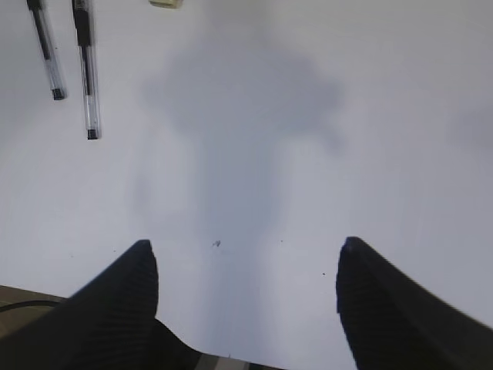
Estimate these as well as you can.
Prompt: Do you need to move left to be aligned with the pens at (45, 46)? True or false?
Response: True.

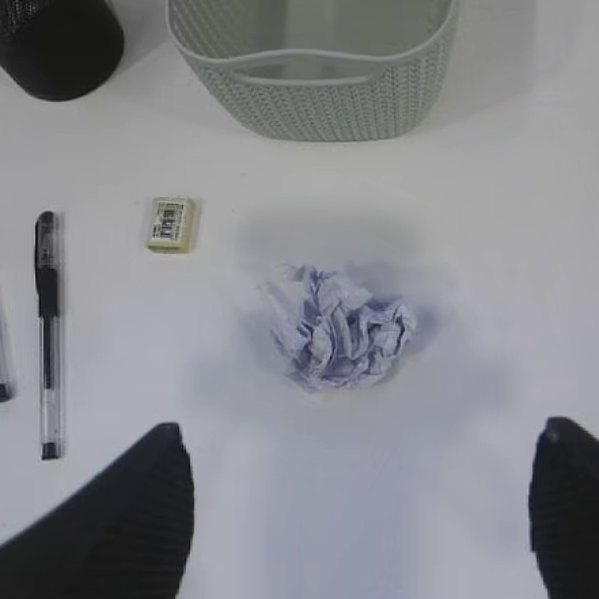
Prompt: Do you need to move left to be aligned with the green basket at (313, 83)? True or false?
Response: True.

